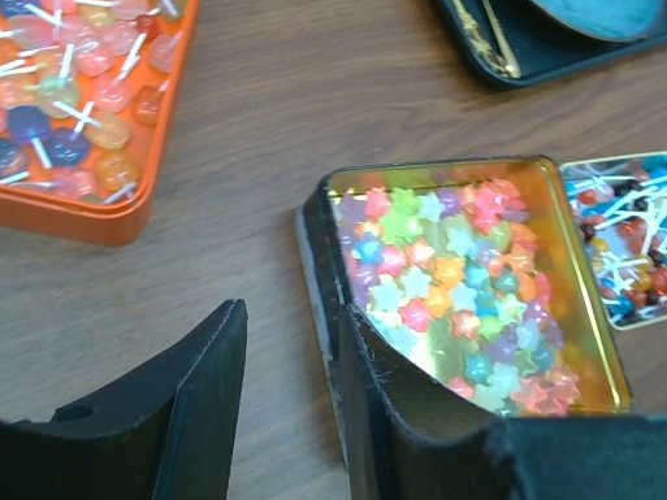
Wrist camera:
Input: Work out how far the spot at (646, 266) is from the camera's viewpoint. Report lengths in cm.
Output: Somewhere near 39.9 centimetres.
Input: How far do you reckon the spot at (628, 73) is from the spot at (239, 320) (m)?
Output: Around 0.493 metres.
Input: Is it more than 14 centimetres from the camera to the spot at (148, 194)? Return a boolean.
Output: True
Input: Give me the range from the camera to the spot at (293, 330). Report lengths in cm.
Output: 30.0 centimetres or so.
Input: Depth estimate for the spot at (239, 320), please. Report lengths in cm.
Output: Looks like 13.0 centimetres.
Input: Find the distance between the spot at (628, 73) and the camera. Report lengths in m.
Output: The depth is 0.473 metres.
